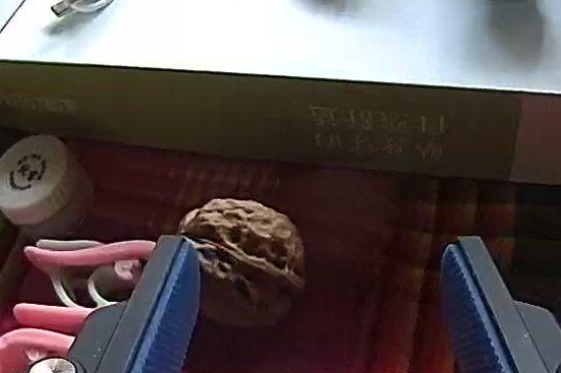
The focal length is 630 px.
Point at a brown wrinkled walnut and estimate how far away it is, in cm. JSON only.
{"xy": [247, 245], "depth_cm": 13.0}
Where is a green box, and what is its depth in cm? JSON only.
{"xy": [378, 61], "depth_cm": 19.7}
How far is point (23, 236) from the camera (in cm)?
17.2
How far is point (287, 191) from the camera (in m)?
0.170
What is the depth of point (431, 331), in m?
0.137
